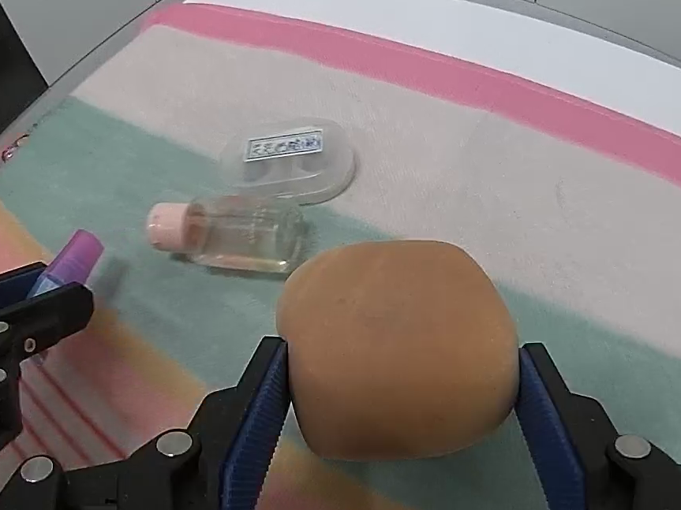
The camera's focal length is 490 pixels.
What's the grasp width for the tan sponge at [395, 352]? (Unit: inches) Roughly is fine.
2 in.

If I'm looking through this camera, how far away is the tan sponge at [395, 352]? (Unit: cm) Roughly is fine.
11 cm.

